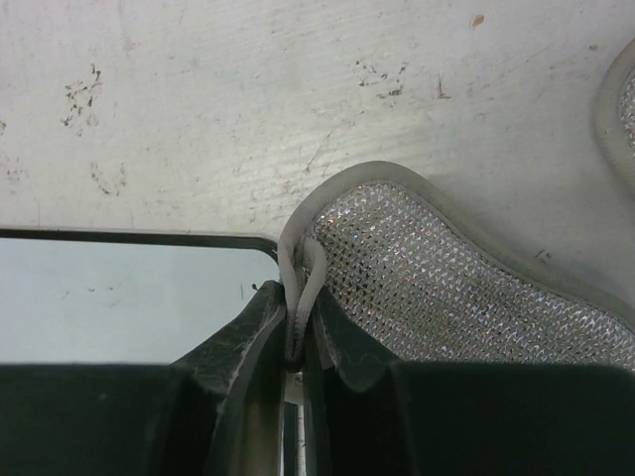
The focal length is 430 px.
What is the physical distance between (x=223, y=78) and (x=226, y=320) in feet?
0.390

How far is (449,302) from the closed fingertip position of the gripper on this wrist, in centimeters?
6.0

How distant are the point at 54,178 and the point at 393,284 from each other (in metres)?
0.204

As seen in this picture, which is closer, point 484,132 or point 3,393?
point 3,393

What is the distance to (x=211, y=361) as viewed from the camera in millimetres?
78

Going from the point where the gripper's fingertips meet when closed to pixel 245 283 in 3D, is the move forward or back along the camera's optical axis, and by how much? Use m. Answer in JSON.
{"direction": "forward", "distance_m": 0.062}

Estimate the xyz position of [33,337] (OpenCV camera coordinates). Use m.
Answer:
(-0.173, 0.061, 0.254)

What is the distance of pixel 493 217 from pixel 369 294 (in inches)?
2.37

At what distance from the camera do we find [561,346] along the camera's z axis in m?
0.163

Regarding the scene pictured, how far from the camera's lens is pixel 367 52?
184mm

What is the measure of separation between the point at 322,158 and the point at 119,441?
173mm

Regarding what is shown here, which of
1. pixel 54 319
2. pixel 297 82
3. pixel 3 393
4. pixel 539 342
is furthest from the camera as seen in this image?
pixel 54 319

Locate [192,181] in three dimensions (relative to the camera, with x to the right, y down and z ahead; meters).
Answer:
(-0.063, -0.028, 0.215)

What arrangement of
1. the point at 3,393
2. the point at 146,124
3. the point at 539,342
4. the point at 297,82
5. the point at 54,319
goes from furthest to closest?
the point at 54,319 → the point at 146,124 → the point at 297,82 → the point at 539,342 → the point at 3,393

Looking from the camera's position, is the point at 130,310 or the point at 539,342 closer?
the point at 539,342

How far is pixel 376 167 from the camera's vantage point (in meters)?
0.171

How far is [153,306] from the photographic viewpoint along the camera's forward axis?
22.8 centimetres

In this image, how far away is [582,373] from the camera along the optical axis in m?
0.035

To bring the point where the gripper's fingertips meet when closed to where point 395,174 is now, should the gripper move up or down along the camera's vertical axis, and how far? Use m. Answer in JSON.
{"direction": "up", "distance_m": 0.043}

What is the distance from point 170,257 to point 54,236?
0.080m

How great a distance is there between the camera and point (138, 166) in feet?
0.735

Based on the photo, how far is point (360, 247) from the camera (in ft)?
0.526

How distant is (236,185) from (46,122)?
5.01 inches

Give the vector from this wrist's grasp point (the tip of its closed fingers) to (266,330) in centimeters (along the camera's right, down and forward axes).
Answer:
(-0.3, 0.3, -5.1)

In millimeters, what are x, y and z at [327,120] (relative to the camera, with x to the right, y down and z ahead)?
(4, -52, 192)

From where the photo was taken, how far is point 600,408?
33 millimetres

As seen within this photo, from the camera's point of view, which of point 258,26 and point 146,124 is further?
point 146,124
